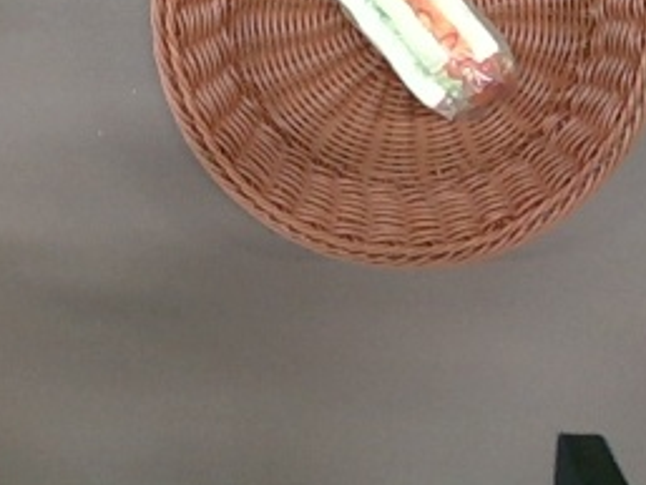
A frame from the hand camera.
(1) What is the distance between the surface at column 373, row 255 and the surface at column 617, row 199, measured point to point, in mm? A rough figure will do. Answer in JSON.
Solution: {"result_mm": 167}
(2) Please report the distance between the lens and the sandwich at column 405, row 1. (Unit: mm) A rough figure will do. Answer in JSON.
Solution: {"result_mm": 492}
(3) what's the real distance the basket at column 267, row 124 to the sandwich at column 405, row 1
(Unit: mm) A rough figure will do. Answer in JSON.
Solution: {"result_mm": 146}
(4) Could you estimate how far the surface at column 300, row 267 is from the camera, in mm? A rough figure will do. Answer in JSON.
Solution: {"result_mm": 650}
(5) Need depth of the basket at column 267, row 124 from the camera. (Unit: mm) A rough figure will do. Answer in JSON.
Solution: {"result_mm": 605}
